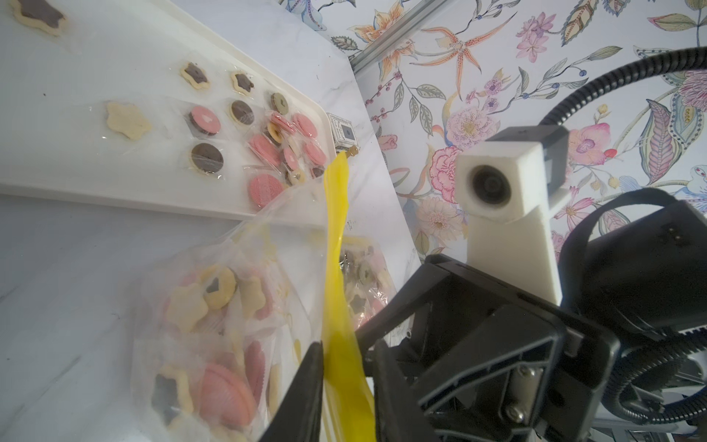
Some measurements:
Input: Relative to my gripper, is the white tray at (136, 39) on the left or the right? Tell me briefly.
Output: Left, judging by the image.
Input: How far is it, along the gripper's heading, from the fingertips to the white tray (inches)? Tell me briefly.
Output: I'd say 9.1 in.
Input: Gripper-frame vertical error to the white tray (inches)? Tell me briefly.
Output: Approximately 4.9 in up.
